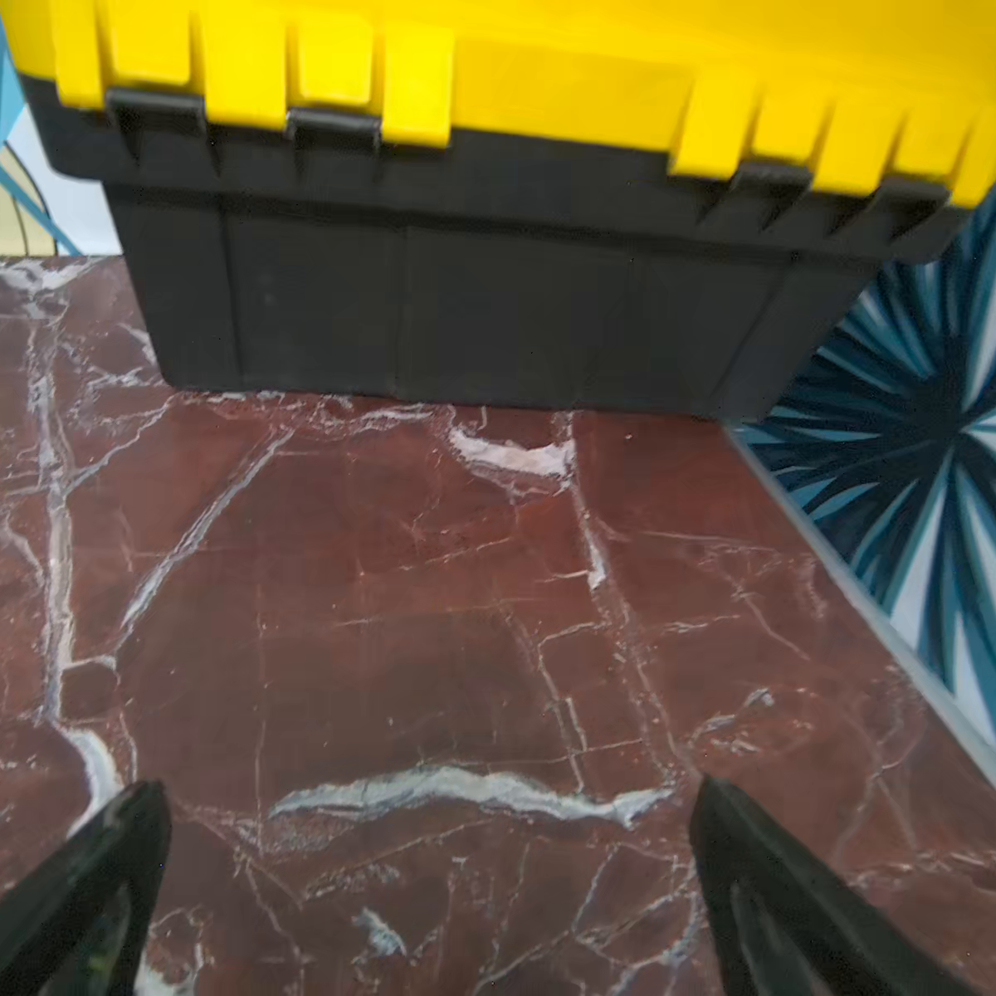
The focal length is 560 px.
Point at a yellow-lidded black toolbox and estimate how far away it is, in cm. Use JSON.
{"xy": [502, 284], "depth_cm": 24.3}
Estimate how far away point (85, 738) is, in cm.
18.0
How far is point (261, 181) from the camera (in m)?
0.197
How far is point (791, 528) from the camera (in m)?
0.275
